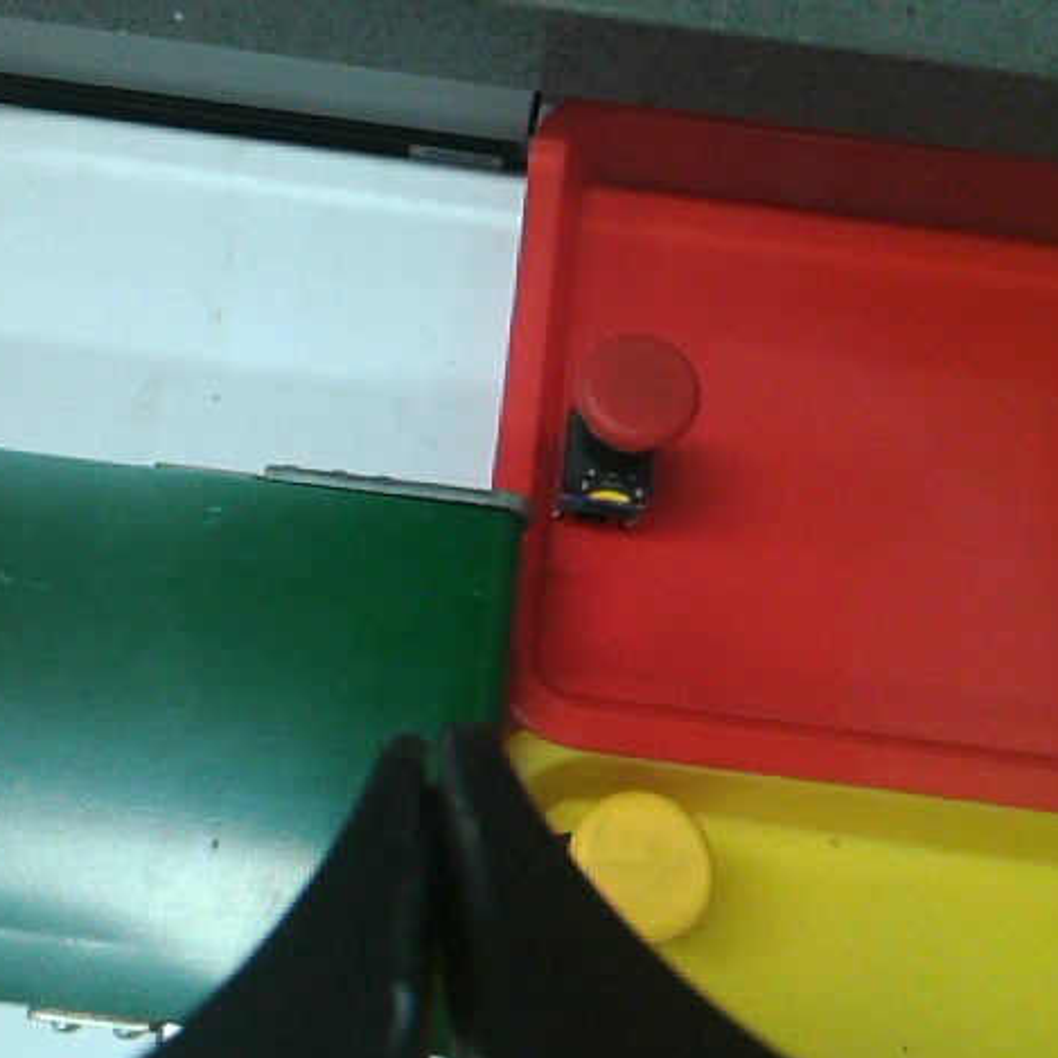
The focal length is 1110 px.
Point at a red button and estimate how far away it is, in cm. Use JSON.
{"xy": [635, 389], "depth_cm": 33.0}
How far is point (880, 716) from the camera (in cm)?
37.1
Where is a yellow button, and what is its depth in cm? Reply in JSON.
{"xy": [641, 847], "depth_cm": 28.3}
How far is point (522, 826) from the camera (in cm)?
9.1
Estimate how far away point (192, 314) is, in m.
0.423
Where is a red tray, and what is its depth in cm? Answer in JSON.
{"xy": [885, 576], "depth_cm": 39.2}
